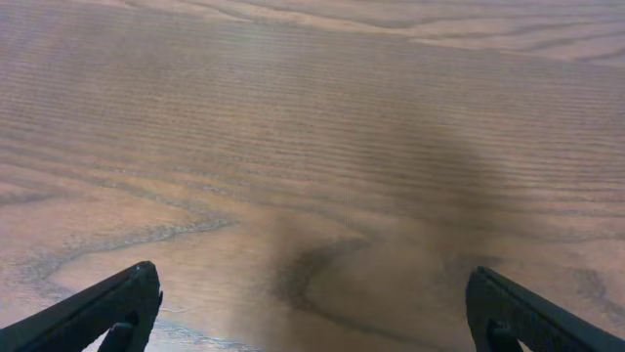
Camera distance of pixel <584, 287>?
17.8 cm

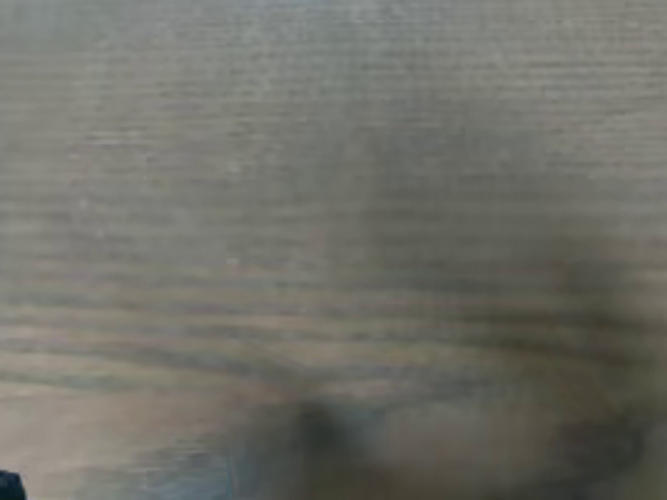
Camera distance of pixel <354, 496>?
19.2 cm

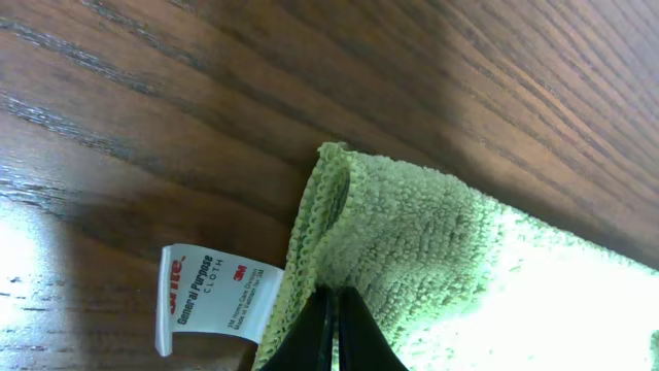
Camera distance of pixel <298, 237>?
9.0 cm

